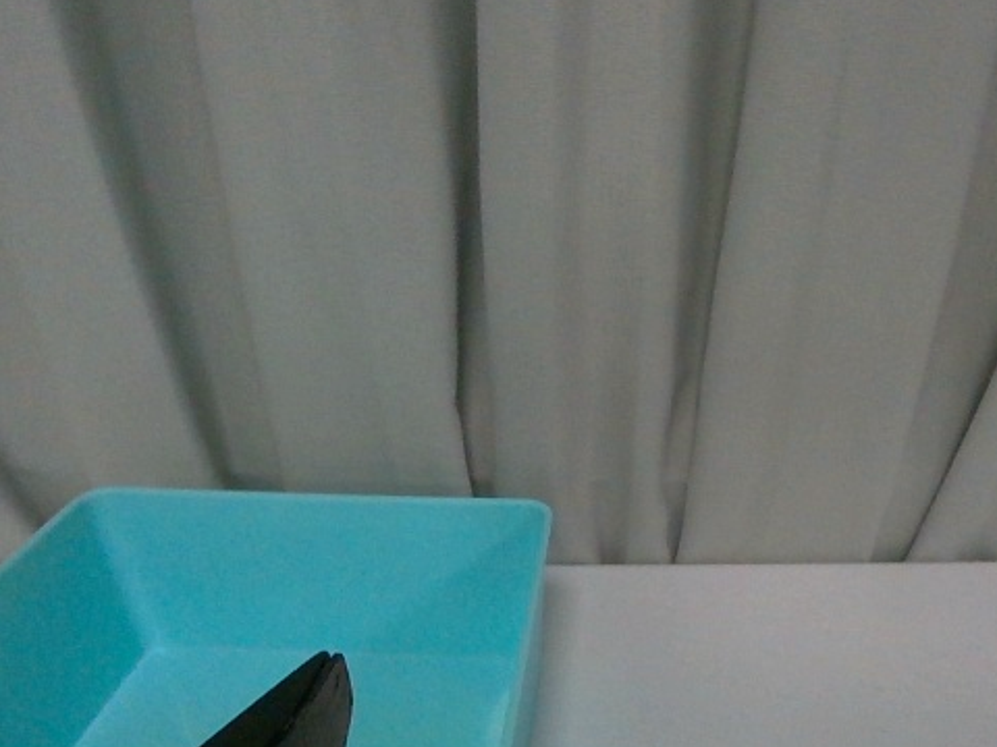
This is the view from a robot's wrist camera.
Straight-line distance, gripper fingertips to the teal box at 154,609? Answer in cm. 44.4 centimetres
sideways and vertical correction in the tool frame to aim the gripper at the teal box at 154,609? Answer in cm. left by 25.5 centimetres / down by 22.1 centimetres
